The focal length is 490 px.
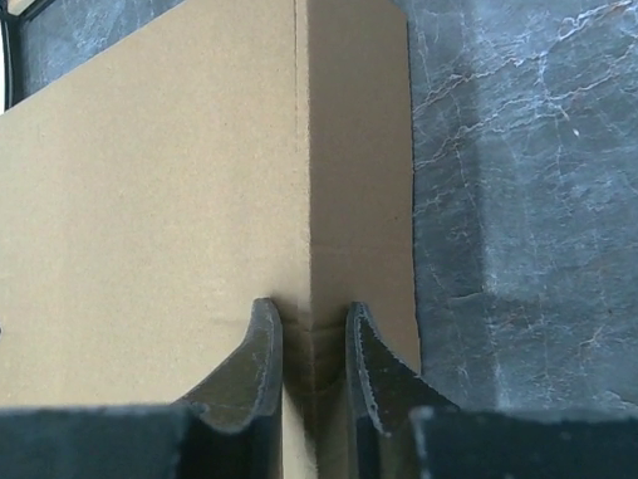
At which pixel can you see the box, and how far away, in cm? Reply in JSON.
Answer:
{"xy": [142, 206], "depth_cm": 18.7}

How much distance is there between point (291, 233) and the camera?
0.137 meters

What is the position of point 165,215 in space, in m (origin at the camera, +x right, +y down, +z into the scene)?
(-0.055, -0.009, 0.177)

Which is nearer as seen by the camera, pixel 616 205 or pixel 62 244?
pixel 616 205

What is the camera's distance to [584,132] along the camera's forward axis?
14.5 cm

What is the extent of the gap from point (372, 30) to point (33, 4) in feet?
1.201

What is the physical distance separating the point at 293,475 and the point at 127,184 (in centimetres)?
12.6

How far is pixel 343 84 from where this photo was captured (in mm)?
148

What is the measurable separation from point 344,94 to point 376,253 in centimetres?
4.9

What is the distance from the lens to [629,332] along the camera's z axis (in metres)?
0.135

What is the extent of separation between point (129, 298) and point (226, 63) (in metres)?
0.096

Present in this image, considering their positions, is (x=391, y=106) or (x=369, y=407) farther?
(x=391, y=106)

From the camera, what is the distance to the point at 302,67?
0.137 metres

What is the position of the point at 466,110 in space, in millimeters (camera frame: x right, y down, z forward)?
(51, -45, 169)

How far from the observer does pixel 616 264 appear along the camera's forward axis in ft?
0.453

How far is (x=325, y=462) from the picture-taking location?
0.421 feet

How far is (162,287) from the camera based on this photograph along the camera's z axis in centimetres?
17.7
